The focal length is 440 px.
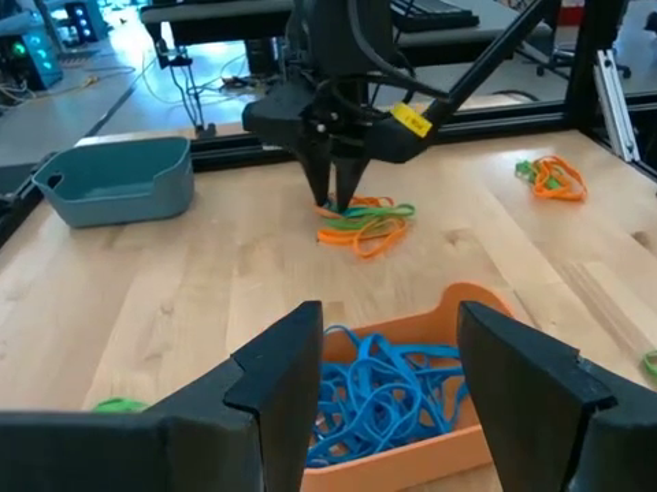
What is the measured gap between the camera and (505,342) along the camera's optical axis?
3.17 inches

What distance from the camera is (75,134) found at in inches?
125.53

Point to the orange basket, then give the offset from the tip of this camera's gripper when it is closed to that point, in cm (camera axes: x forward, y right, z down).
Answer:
(427,327), offset (19.0, 5.1, 3.6)

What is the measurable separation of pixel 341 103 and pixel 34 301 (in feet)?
1.054

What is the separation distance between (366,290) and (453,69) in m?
0.676

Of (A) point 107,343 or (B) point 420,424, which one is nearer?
(B) point 420,424

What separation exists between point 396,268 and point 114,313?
0.802 ft

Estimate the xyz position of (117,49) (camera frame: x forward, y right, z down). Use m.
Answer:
(4.848, -2.248, -2.095)

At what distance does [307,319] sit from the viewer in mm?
93

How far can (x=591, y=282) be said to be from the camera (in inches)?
14.04

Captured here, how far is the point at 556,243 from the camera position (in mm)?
402

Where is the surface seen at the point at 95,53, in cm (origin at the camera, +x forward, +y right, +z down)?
(479.9, -245.1, -202.6)

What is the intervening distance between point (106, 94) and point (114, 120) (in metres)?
0.798

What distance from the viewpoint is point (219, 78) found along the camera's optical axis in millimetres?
3670

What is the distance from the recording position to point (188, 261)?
0.434 meters

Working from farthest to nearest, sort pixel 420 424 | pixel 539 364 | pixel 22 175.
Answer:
pixel 22 175 > pixel 420 424 > pixel 539 364

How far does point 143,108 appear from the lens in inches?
137.63

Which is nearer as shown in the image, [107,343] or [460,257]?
[107,343]
